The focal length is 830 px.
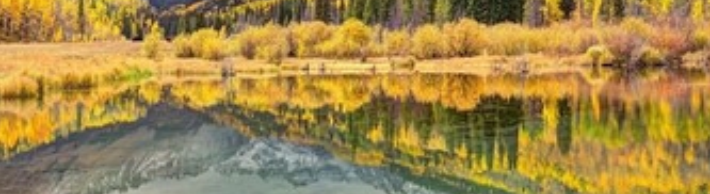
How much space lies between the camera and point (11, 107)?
36.3 metres

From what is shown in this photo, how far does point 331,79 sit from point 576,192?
4484cm

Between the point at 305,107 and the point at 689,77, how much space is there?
32.6m

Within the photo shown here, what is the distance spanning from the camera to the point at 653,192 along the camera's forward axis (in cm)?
1730

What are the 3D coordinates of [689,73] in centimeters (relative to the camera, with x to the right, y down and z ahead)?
(2603, -188, 6518)

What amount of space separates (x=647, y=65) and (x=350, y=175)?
6186cm

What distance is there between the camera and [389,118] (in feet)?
111

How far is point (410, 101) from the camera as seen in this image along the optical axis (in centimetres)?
4185

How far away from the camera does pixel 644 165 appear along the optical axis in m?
20.9

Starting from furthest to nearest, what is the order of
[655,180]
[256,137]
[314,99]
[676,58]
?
[676,58] > [314,99] > [256,137] > [655,180]

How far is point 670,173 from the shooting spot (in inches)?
772

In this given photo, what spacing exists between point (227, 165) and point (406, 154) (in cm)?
511

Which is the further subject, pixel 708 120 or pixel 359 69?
pixel 359 69

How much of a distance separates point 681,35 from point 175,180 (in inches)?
2725

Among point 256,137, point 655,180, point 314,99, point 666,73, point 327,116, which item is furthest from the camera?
point 666,73

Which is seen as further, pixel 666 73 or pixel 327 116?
pixel 666 73

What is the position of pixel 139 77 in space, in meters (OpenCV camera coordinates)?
(-16.60, -1.50, 63.06)

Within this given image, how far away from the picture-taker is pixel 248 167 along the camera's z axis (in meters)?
22.2

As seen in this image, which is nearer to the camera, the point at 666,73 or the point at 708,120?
the point at 708,120

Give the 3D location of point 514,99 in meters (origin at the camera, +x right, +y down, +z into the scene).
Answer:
(8.02, 0.08, 41.91)

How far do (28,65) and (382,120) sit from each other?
29935 mm

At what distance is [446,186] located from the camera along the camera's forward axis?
18.6 metres

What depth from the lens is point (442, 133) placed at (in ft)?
93.3
